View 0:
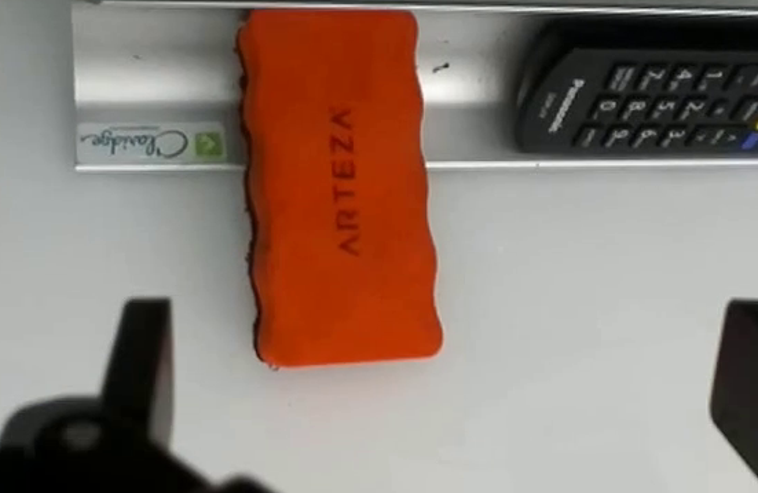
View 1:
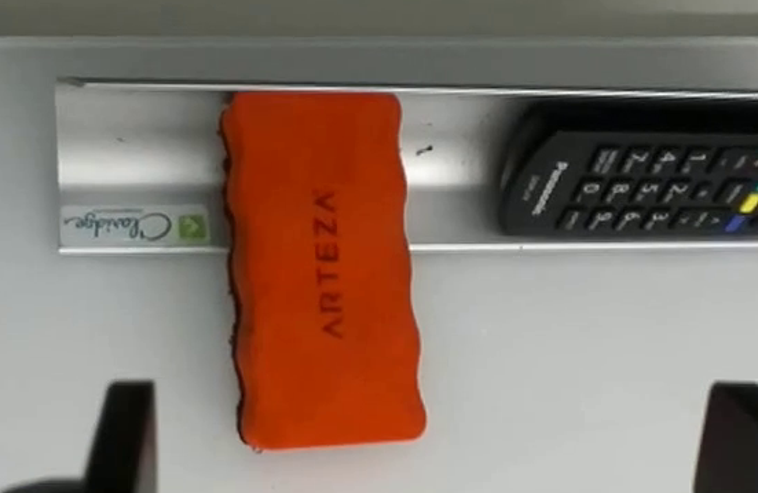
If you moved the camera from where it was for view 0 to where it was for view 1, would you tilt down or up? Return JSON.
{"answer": "up"}

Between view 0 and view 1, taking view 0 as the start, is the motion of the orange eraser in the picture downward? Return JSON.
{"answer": "yes"}

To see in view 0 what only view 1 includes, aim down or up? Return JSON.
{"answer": "up"}

